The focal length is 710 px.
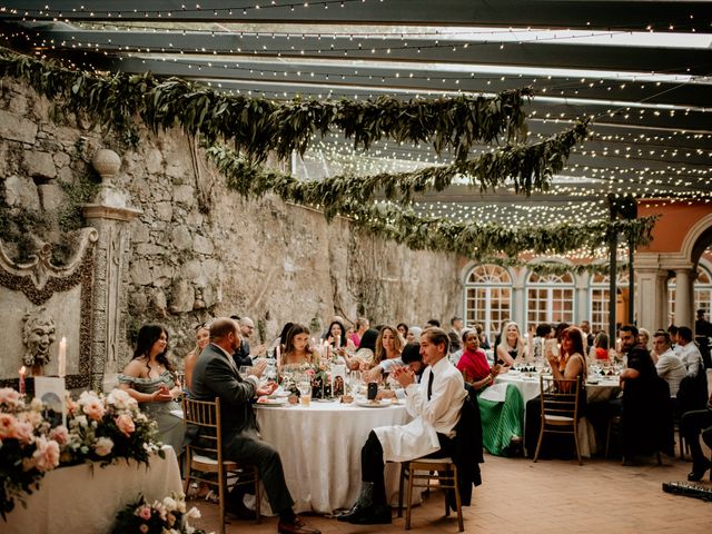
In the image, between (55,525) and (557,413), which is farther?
(557,413)

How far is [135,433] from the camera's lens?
9.95 ft

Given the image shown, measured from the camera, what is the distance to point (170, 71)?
299 inches

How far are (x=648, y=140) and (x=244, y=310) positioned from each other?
6018 millimetres

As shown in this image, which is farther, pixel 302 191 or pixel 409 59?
pixel 302 191

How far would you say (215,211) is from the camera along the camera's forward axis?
31.1 feet

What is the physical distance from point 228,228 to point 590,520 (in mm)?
6375

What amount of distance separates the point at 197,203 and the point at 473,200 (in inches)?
286

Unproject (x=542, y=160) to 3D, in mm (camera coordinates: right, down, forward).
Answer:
(1551, -884, 5906)

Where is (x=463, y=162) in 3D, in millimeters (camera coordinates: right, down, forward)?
(854, -827, 5641)

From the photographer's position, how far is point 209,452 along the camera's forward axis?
4797 millimetres

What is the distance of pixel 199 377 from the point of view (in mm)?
4672

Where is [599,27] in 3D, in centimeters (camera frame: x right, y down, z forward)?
(183, -180, 533)

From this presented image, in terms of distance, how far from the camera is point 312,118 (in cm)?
527

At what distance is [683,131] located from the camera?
29.7 feet

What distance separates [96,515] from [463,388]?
2.57 meters

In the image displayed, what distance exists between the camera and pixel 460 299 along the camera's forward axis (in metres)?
23.5

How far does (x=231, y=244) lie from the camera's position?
32.5 ft

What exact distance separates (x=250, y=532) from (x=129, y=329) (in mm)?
3662

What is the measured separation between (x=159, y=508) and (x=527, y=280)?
21.5 metres

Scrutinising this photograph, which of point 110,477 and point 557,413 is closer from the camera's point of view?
point 110,477

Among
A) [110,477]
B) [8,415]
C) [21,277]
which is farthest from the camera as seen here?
[21,277]

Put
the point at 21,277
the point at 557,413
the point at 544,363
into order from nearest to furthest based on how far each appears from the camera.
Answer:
1. the point at 21,277
2. the point at 557,413
3. the point at 544,363
